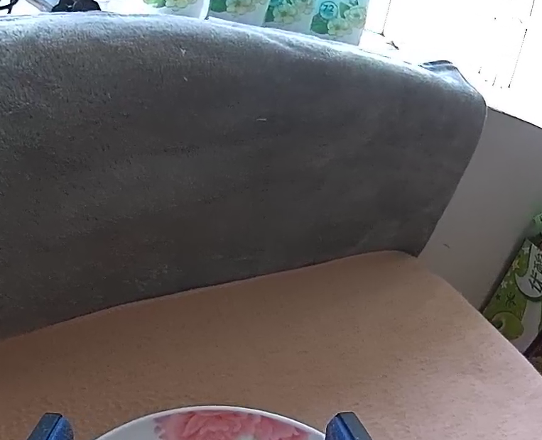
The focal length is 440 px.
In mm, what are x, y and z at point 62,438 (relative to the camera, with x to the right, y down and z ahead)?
(-53, 55, 93)

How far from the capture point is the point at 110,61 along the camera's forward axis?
0.604ft

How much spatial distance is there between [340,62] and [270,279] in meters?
0.170

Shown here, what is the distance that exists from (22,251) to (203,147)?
110 mm

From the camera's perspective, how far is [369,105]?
0.300m

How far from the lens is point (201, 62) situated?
21.2 centimetres

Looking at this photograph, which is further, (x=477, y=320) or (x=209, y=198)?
(x=477, y=320)

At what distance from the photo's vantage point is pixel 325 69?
0.264 metres

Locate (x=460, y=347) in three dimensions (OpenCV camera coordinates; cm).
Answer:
(16.7, 10.1, 34.1)

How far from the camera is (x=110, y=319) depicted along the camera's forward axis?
0.840 feet

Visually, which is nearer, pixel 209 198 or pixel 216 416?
pixel 216 416

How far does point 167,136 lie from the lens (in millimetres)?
219

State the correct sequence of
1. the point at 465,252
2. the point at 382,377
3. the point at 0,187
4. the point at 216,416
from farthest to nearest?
the point at 465,252, the point at 382,377, the point at 216,416, the point at 0,187

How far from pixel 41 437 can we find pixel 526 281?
77.8 cm

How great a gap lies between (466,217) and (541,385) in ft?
0.791

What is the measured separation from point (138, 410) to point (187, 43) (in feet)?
0.651

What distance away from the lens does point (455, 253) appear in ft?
1.821

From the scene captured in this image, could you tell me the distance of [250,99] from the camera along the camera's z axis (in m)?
0.240

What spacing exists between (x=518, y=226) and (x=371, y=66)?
50.8 centimetres

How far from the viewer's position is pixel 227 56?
0.725ft

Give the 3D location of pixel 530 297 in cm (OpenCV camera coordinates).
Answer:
(46.4, 10.9, 66.6)

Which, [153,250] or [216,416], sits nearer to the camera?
[216,416]

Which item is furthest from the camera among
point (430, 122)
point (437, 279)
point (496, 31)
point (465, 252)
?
point (496, 31)
